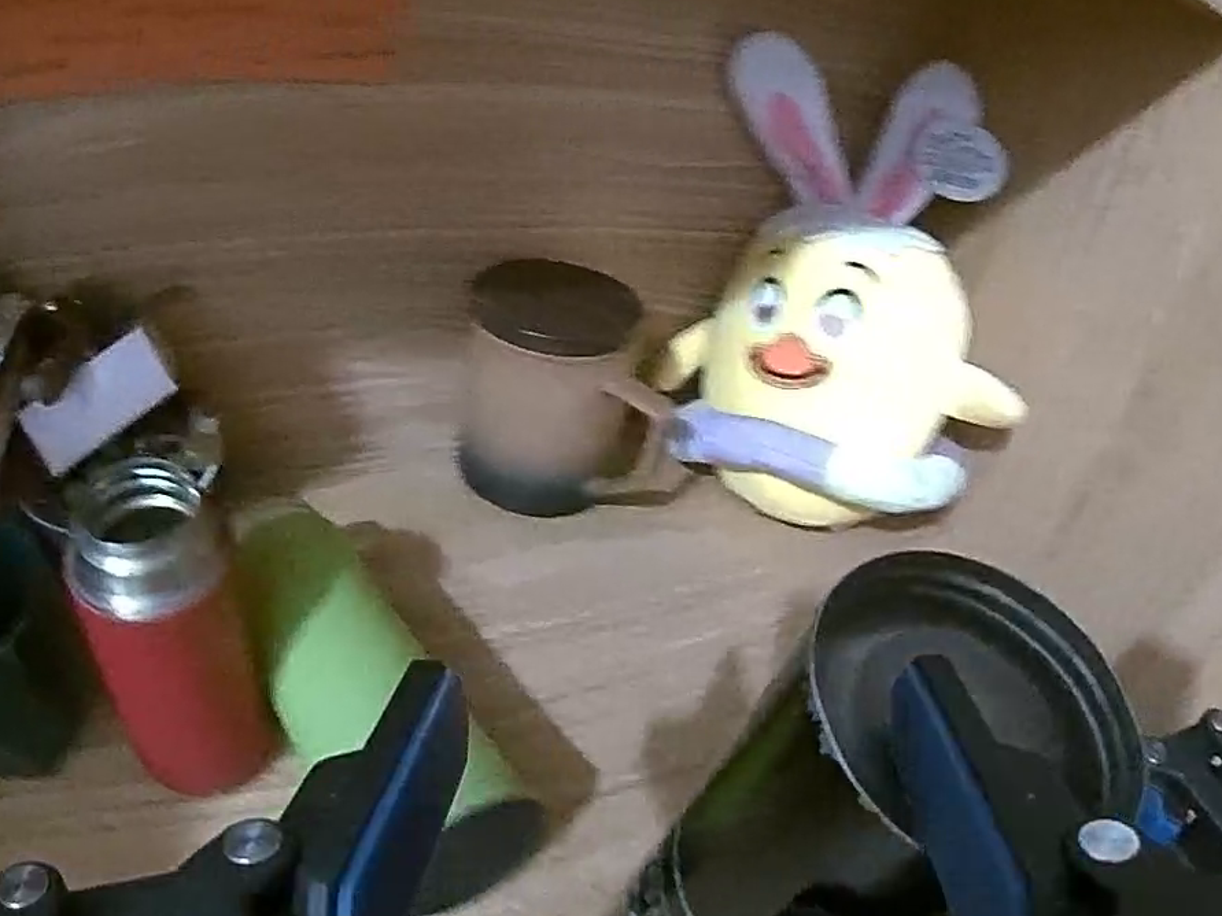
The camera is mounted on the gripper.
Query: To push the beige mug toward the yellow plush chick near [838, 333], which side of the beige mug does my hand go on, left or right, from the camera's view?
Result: Left
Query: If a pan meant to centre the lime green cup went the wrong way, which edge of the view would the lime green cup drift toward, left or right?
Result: Left
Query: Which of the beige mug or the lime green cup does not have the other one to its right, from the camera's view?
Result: The beige mug
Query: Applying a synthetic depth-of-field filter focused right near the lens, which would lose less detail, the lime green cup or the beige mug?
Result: The lime green cup
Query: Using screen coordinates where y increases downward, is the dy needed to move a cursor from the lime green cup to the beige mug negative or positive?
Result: Negative
